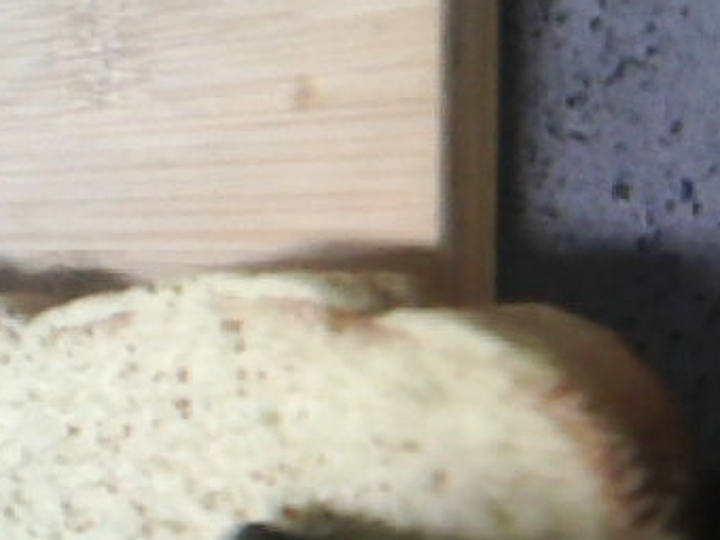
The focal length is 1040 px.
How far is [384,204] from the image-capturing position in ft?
0.47

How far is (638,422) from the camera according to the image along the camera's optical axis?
105 millimetres

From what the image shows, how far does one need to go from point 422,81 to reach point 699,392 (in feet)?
0.18

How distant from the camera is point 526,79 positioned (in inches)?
5.90

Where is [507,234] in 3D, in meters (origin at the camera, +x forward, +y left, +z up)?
(0.150, -0.021, 0.005)

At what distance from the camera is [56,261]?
179 millimetres

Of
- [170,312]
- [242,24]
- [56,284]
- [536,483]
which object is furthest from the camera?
[56,284]

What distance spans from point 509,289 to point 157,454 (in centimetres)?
5.3

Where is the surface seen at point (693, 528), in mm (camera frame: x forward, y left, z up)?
(102, -34, -26)

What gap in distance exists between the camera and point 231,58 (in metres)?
0.16

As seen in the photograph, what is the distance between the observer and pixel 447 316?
0.383ft

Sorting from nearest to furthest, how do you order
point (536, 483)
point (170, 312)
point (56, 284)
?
point (536, 483) < point (170, 312) < point (56, 284)

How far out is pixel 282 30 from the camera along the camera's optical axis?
6.05 inches

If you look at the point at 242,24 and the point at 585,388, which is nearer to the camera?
the point at 585,388

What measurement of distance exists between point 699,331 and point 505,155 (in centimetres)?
3.8

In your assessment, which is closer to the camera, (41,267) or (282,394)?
(282,394)

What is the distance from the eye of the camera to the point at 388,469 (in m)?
0.11

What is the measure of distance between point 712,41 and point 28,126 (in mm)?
112

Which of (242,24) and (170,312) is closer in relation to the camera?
(170,312)

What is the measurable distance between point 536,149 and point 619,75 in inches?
0.61

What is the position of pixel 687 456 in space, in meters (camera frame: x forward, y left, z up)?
(0.118, -0.038, -0.022)

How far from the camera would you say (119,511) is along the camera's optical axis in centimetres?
14.1

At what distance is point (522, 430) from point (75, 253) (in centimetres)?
9.8
